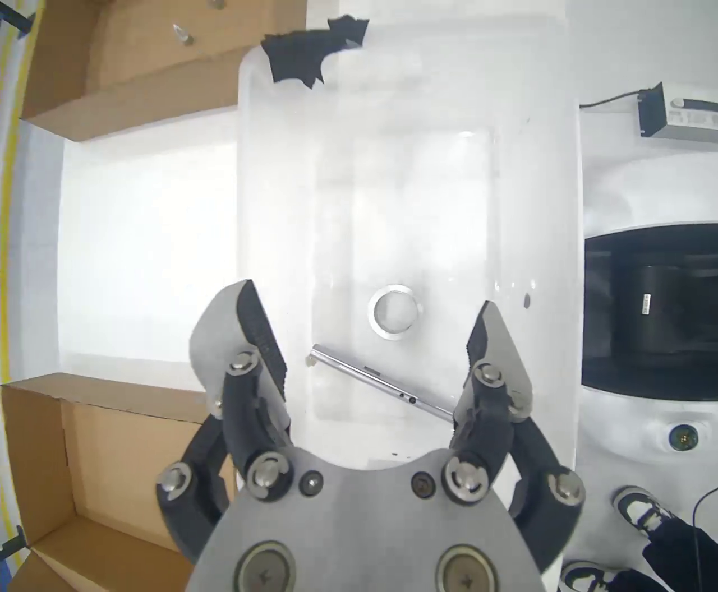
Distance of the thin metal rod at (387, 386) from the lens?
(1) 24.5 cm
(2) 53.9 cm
(1)
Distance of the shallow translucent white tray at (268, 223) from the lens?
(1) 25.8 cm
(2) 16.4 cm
(1)
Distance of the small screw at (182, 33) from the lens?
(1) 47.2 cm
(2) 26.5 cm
(2)
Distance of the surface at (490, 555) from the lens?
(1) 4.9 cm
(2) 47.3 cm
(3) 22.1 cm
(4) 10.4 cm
(1)
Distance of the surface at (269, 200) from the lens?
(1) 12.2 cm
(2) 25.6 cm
(2)
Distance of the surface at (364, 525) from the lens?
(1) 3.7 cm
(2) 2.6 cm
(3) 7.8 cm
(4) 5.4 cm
(4)
